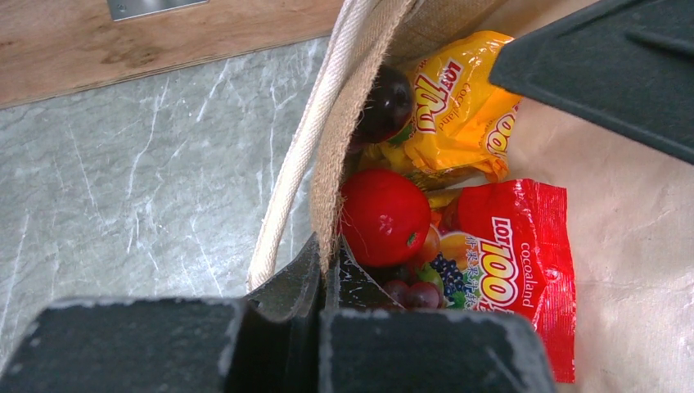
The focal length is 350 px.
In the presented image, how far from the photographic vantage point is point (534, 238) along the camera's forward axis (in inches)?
9.09

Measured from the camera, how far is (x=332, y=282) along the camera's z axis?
94 millimetres

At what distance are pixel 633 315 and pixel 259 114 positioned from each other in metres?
0.385

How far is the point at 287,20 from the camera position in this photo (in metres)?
0.389

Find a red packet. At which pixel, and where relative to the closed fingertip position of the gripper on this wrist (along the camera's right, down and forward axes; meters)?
[506, 261], offset (0.118, 0.026, 0.094)

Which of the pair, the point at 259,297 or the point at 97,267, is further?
the point at 97,267

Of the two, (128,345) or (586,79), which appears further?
(586,79)

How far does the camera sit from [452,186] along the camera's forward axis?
283 mm

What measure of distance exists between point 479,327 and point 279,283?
0.215 ft

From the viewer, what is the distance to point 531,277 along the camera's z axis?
234 mm

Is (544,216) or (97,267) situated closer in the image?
(544,216)

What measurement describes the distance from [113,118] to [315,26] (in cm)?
23.6

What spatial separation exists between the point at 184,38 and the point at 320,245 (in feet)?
1.153

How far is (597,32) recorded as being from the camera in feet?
0.314

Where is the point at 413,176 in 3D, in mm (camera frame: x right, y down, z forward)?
(53, -18, 278)

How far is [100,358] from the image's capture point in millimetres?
31

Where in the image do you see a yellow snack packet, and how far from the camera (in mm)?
(458, 106), 267 mm

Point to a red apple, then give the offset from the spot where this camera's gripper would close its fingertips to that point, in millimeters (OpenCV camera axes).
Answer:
[385,214], offset (34, -6, 104)

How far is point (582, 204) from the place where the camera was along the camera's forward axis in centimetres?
29.1

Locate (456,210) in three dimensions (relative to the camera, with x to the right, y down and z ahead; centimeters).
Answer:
(8.5, 0.9, 27.2)

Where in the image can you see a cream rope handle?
(303,139)
